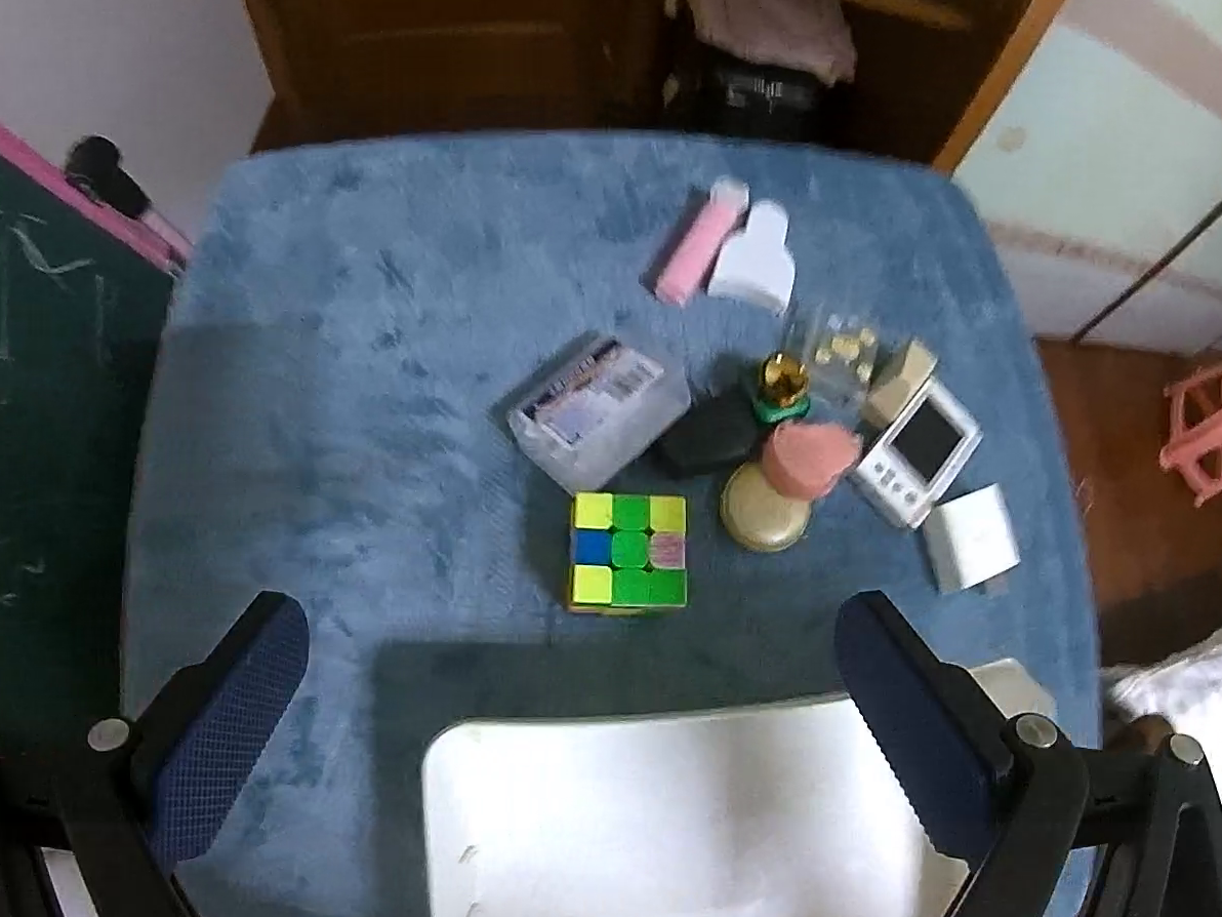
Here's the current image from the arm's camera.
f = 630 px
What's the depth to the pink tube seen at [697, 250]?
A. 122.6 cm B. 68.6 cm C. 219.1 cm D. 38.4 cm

D

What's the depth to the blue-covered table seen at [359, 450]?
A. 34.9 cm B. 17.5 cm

A

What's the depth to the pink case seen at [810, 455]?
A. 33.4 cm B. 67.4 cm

A

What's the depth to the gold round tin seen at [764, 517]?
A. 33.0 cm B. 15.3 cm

A

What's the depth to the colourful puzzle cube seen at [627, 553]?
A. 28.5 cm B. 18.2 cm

A

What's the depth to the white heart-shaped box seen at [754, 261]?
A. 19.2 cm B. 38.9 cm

B

